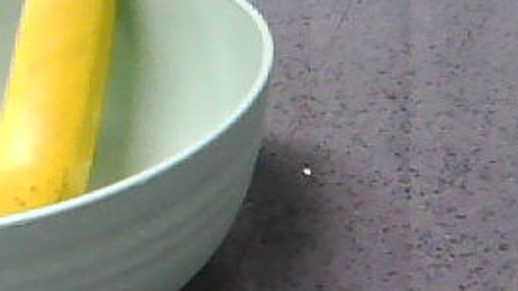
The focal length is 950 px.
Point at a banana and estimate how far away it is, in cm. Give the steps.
Location: (41, 156)
Opposite edges: (12, 57), (105, 78)
Size in pixels = sqrt((105 - 12)^2 + (78 - 57)^2) = 95 px
Physical size ≈ 3.8 cm
Distance from the camera = focal length * physical size / size in pixels = 950 * 3.8 / 95 = 38.0 cm
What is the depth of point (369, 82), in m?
0.510
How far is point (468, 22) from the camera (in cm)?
56.1
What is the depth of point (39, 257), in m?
0.273
